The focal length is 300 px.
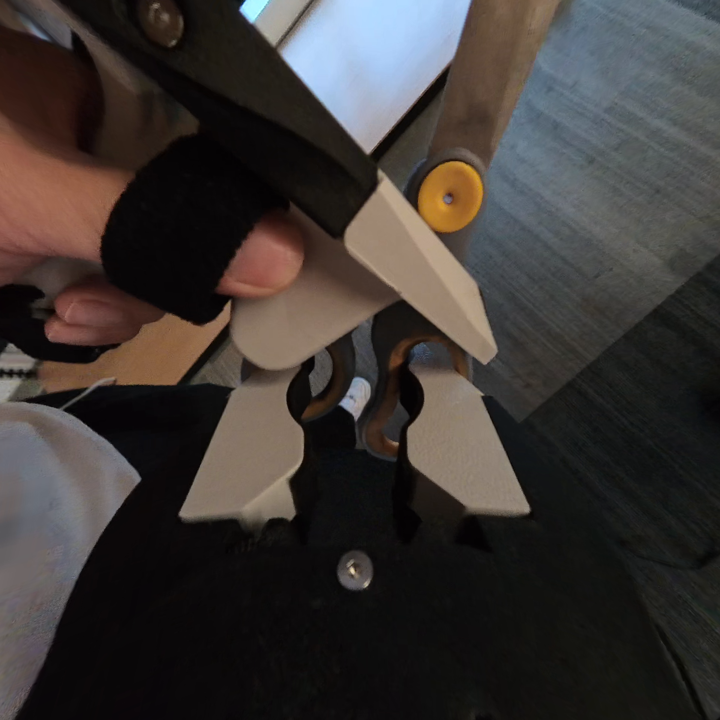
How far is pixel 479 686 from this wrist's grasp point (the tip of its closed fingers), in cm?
12.8

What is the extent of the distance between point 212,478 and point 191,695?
0.037 meters

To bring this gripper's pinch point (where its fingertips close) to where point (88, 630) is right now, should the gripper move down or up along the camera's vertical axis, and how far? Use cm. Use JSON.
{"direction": "down", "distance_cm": 5.5}

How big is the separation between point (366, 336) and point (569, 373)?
61.5 centimetres

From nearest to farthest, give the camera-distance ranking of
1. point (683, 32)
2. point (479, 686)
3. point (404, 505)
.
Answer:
point (479, 686) < point (404, 505) < point (683, 32)

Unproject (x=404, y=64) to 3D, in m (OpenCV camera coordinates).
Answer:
(0.144, -0.963, 0.985)

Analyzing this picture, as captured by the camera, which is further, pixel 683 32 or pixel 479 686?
pixel 683 32

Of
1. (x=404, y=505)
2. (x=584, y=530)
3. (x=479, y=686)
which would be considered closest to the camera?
(x=479, y=686)

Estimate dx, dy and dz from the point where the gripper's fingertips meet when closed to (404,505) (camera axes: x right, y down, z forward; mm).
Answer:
(30, 105, 38)

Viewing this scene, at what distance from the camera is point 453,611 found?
4.5 centimetres

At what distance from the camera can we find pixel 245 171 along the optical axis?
0.061 metres

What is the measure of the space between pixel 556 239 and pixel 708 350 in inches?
18.86

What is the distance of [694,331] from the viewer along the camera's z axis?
801mm

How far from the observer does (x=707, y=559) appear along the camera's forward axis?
0.765 m

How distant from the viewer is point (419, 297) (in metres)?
0.076

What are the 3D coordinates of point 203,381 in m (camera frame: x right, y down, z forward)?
(-0.647, 0.087, 1.245)

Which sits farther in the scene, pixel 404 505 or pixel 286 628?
pixel 404 505

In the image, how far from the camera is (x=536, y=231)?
926mm

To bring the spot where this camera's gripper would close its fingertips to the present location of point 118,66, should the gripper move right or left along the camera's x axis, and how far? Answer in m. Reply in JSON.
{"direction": "left", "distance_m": 0.043}

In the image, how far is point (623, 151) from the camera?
34.32 inches

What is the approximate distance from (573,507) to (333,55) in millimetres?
1488

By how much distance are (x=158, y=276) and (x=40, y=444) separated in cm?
22.9

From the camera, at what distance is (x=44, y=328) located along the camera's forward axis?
0.299 feet

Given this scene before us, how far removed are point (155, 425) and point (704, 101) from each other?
1474 millimetres

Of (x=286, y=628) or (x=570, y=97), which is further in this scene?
(x=570, y=97)

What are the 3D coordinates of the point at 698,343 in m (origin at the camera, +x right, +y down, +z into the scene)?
(0.893, -0.043, 0.797)

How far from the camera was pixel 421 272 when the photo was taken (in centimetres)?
7.2
